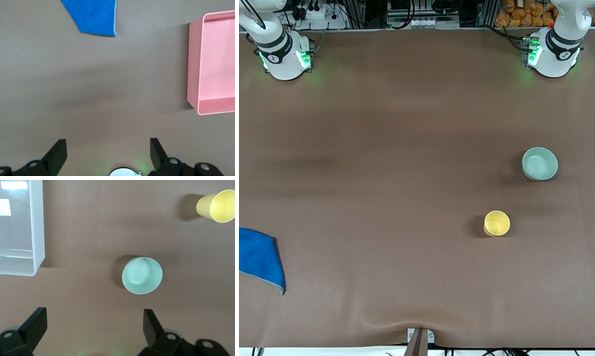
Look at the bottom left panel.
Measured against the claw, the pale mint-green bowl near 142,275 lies right.
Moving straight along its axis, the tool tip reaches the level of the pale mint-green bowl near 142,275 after 0.36 metres.
